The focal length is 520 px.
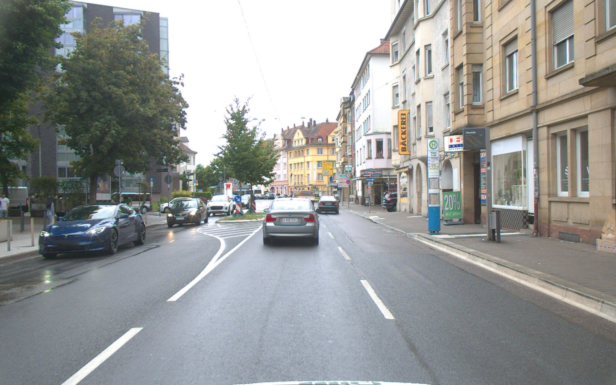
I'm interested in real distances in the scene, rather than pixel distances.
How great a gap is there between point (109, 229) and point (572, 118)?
44.4 ft

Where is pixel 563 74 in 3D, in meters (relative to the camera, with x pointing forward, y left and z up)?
(15.20, -7.35, 3.21)

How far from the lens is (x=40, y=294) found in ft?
28.3

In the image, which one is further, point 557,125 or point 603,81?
point 557,125

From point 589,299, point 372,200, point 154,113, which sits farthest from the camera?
point 372,200

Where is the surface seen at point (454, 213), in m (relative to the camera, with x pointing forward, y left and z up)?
(24.72, -6.77, -1.10)

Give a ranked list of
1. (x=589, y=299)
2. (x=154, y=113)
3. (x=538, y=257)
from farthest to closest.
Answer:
(x=154, y=113)
(x=538, y=257)
(x=589, y=299)

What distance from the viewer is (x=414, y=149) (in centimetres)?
3562

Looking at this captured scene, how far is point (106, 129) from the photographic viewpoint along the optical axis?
28.3 metres

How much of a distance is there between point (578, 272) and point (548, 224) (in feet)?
23.6

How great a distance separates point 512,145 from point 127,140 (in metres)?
22.7

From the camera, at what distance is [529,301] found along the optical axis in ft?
25.9

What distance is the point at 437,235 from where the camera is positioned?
59.6 feet

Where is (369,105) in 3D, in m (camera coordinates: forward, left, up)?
(58.56, -6.38, 9.04)

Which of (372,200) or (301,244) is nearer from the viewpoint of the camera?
(301,244)

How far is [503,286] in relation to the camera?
9.33 metres

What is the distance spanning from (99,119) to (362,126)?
136 ft

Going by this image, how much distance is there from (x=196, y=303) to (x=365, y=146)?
50.8m

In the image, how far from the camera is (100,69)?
95.7 feet

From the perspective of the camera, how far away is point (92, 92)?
28667 mm

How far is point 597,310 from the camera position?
24.3 ft

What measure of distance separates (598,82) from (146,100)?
2614 centimetres

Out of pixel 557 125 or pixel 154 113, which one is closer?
pixel 557 125
